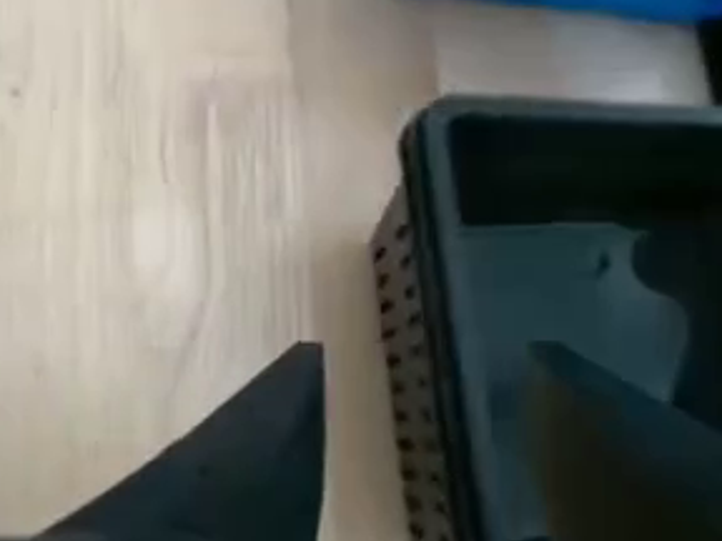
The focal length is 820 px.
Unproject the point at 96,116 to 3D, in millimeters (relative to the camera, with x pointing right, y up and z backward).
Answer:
(-67, 39, -204)

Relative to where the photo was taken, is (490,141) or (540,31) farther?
(540,31)

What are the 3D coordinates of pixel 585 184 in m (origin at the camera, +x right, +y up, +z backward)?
(0.059, 0.023, -0.215)

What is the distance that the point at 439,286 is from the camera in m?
0.170

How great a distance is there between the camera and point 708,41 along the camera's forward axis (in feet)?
0.955

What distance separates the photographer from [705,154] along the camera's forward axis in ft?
0.680

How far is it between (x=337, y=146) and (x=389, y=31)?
0.043 m

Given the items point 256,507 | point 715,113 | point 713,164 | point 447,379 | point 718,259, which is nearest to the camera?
point 256,507

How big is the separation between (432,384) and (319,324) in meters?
0.052

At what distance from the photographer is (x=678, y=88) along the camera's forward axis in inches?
11.24

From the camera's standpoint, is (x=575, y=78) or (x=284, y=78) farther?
(x=575, y=78)

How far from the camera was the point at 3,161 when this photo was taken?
19.3 centimetres

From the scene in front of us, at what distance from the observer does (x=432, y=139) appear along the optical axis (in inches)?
6.71

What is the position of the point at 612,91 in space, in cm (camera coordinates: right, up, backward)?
(8.5, 6.1, -27.4)

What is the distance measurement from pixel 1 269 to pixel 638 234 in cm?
18.1

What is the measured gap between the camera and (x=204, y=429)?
0.078 meters

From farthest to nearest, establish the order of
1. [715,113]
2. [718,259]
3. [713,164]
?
[718,259]
[713,164]
[715,113]

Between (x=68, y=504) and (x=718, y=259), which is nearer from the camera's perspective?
(x=68, y=504)

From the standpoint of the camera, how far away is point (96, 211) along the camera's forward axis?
199 millimetres

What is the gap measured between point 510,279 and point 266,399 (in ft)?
0.513

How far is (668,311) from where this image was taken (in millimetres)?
253

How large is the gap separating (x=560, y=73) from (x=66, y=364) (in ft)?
0.584
